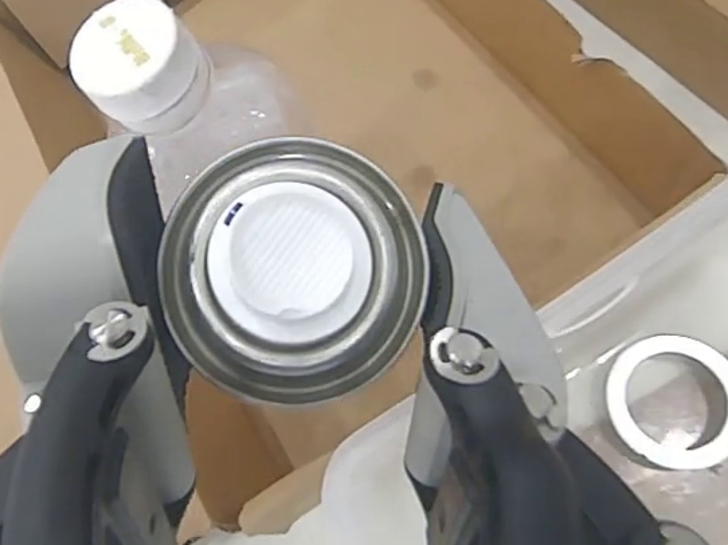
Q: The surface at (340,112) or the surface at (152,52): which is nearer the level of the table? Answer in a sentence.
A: It's the surface at (340,112).
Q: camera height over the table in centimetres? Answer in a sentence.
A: It's 29.6 centimetres up.
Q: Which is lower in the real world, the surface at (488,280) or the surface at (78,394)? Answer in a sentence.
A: It's the surface at (488,280).
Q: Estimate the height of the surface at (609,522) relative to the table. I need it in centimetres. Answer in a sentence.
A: It's 20.2 centimetres up.
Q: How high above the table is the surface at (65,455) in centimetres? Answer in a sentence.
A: It's 22.3 centimetres up.
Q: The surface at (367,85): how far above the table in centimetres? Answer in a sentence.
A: It's 0.0 centimetres up.
